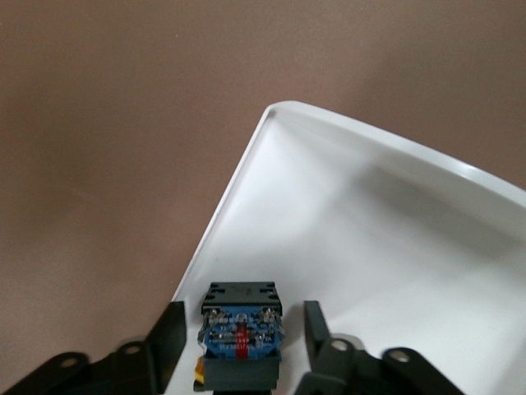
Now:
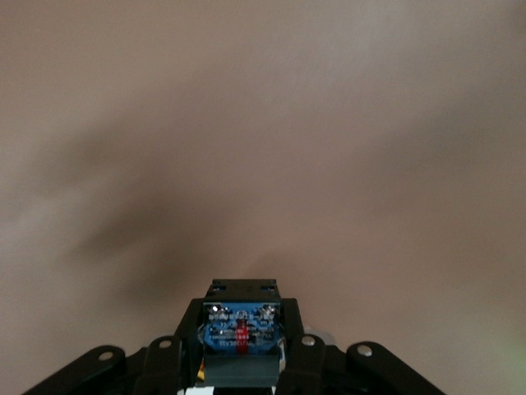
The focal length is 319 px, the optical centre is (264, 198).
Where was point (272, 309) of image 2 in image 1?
moved
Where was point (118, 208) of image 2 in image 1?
[122, 81]
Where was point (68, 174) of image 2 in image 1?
[41, 48]
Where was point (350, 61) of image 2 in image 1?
out of view
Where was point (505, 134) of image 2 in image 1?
out of view
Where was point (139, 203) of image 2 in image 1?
[148, 66]
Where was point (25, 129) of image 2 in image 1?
out of view
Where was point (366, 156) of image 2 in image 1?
out of view
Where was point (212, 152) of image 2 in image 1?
out of view
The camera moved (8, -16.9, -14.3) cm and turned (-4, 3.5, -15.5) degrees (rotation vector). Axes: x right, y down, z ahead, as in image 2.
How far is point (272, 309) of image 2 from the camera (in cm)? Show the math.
In image 1: it moved, so can't triangulate
Depth by eye ≈ 12.9 cm
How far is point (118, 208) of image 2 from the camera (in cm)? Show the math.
In image 1: (122, 81)
Lens distortion: small
Without the rotation = (122, 81) rotated by (4, -3.5, 15.5) degrees = (135, 13)
Shift in y = 13 − 208 = -195 px
Pixels from centre = 13 − 198 = -185 px
Depth = (focal length × move down − pixels from centre × move ahead) ÷ shift = (319 × (-16.9) − (-185) × (-14.3)) ÷ (-195) = (-5391.1 − 2645.5) ÷ (-195) = -8036.6 ÷ (-195) = 41.2 cm
